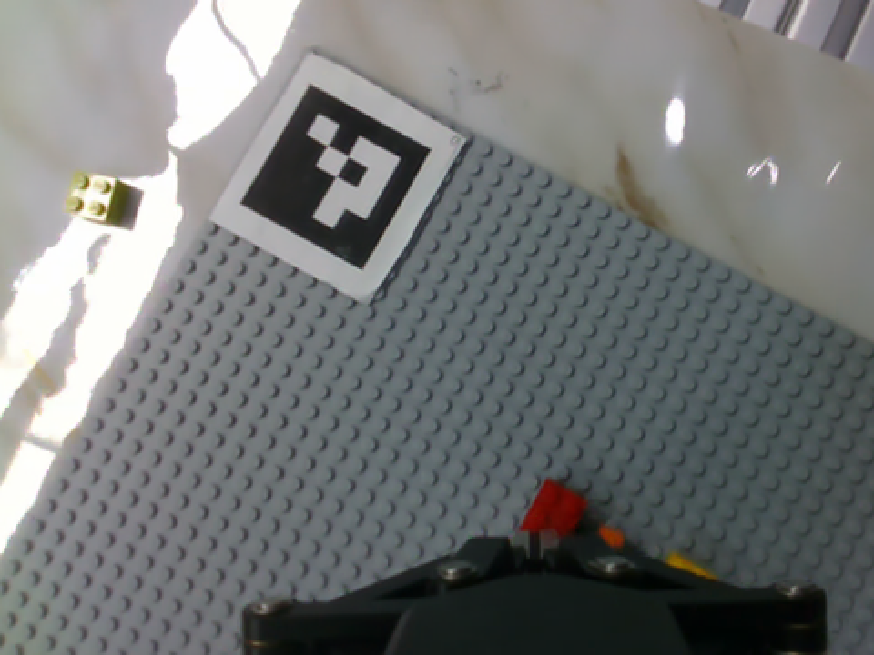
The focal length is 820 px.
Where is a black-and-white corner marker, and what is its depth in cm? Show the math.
Position in the image: (352, 155)
Edges: (290, 263), (386, 93)
Size in the image = sqrt((386 - 290)^2 + (263 - 93)^2) = 195 px
True size: about 7.0 cm
Depth = focal length * true size / size in the image = 820 * 7.0 / 195 = 29.4 cm
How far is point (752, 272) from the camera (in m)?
0.29
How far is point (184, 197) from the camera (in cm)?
29.7
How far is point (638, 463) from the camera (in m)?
0.28
